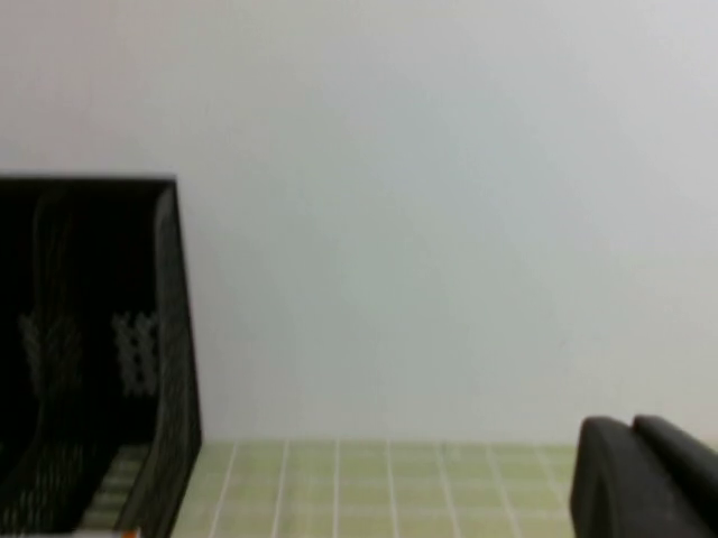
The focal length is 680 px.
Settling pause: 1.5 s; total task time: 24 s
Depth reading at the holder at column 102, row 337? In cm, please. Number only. 58.0
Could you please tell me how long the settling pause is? The settling pause is 1.5 s.
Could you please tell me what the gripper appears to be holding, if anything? Nothing that can be seen
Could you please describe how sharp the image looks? The image looks soft and somewhat blurry.
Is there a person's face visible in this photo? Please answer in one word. No
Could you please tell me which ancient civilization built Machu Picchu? Machu Picchu was built by the Inca civilization.
